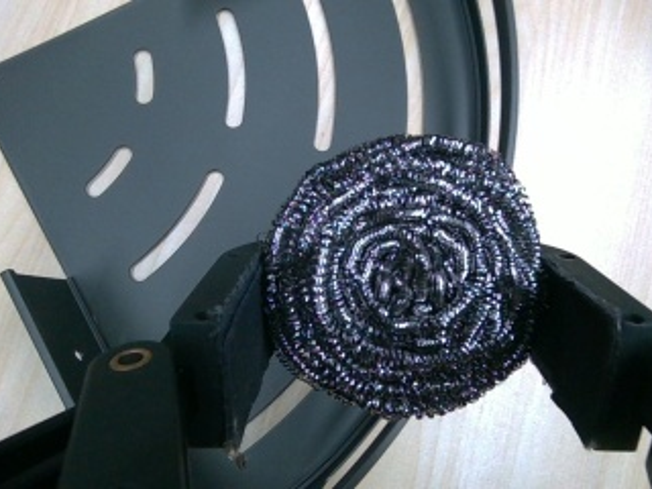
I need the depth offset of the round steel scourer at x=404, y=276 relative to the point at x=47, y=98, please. around -132 mm
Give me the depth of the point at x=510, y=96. around 161 mm
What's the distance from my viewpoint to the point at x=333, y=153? around 196 mm
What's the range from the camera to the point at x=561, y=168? around 195 mm
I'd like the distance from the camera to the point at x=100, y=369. around 64 mm
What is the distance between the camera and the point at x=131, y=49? around 203 mm
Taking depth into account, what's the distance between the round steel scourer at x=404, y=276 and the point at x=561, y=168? around 163 mm
